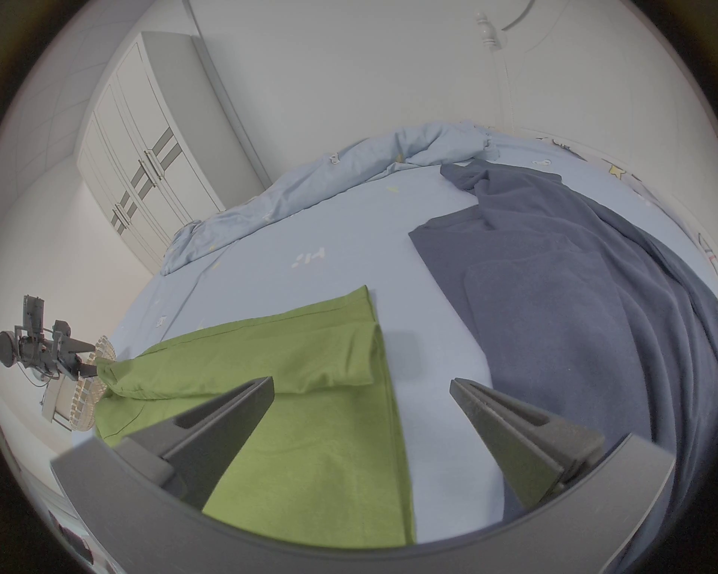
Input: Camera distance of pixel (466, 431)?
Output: Approximately 8.3 cm.
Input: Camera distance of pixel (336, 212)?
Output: Approximately 36.2 cm.
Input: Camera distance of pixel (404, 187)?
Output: Approximately 35.6 cm.
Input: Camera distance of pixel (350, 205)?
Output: Approximately 36.8 cm.
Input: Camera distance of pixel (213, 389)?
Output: Approximately 14.4 cm.
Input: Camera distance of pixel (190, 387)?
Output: Approximately 15.2 cm.
